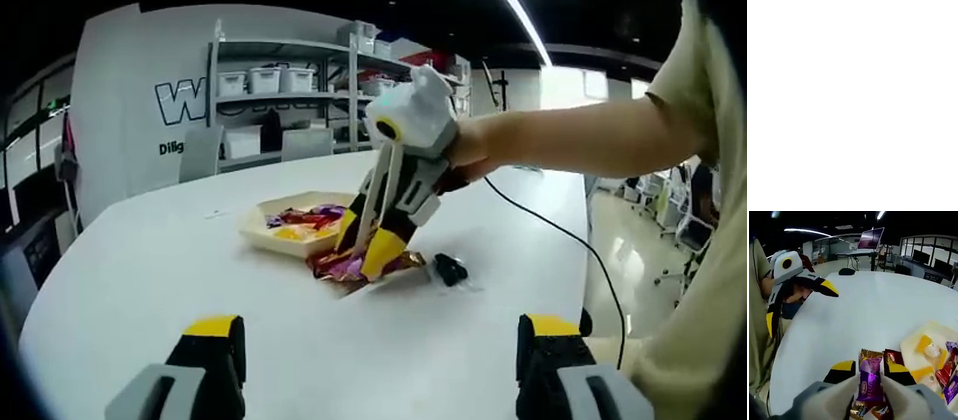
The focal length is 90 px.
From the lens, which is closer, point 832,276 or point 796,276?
point 796,276

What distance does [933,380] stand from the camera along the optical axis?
0.230 ft

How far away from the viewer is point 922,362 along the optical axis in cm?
11.1

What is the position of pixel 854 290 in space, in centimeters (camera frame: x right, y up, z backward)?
(0.1, 9.2, -32.9)

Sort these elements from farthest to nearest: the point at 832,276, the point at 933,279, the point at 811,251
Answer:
the point at 811,251, the point at 933,279, the point at 832,276

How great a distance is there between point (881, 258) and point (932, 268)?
2.764 metres

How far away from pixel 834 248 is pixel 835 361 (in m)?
5.911

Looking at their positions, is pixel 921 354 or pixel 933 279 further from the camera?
pixel 933 279

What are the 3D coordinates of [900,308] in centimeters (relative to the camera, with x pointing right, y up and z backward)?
(13.3, 2.1, -23.6)

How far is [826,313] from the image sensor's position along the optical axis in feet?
0.784

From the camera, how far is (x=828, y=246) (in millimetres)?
4211

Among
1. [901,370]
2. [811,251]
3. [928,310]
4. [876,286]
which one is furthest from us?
[811,251]

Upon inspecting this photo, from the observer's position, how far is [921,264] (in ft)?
5.400

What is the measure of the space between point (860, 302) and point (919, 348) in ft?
0.647

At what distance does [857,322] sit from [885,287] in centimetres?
22.4

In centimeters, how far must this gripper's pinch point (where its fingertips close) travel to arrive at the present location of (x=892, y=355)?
3.0

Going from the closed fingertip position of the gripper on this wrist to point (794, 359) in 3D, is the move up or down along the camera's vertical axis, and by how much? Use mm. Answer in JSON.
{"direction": "down", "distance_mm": 23}

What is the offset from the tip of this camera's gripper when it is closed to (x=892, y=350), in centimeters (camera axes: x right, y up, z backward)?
(3.2, 0.4, -1.3)

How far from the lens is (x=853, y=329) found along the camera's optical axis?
0.193 metres

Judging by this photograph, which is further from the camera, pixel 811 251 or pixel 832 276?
pixel 811 251

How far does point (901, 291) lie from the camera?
1.053 ft

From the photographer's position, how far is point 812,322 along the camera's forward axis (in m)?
0.218

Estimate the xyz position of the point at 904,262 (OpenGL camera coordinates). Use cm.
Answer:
(147.3, 167.6, -216.7)

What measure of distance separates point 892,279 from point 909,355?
0.410 meters

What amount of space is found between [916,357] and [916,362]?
1.0 centimetres

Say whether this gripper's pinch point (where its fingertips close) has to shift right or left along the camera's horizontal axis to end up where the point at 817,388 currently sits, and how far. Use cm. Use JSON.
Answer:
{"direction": "left", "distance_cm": 6.1}

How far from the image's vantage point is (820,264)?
503.9 centimetres
